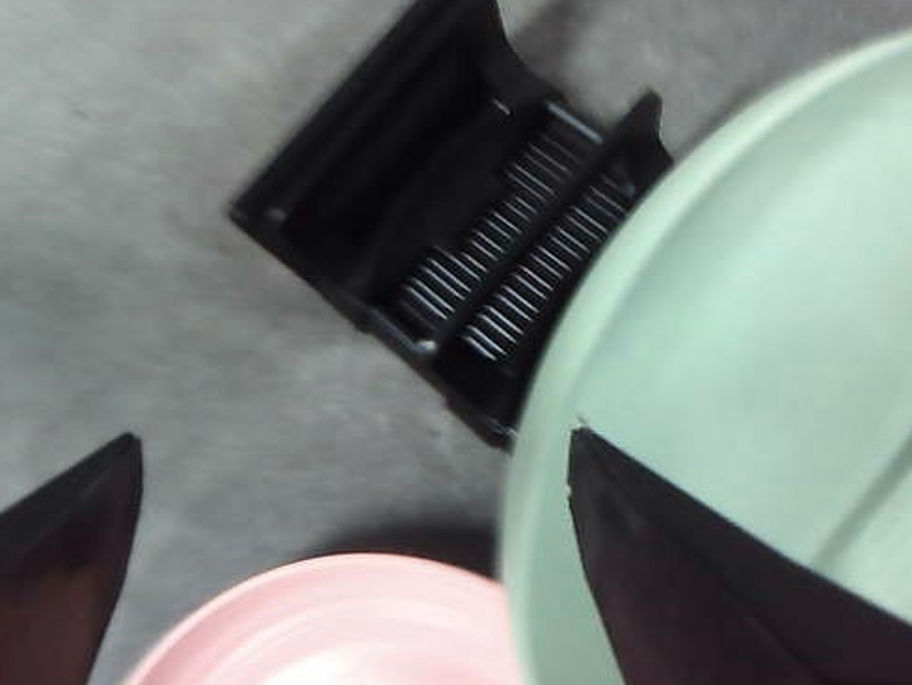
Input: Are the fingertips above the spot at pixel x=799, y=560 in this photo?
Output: Yes.
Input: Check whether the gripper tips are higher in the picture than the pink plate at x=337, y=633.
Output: Yes.
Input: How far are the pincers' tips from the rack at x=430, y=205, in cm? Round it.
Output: Roughly 18 cm.
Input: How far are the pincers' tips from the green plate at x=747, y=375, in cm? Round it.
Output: Roughly 12 cm.
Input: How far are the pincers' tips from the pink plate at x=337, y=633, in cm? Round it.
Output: Roughly 18 cm.
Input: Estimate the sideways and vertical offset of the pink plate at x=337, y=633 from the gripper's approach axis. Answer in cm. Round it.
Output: 1 cm left, 14 cm down.
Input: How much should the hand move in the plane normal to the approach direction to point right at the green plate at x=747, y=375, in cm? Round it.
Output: 9 cm right, 3 cm down.
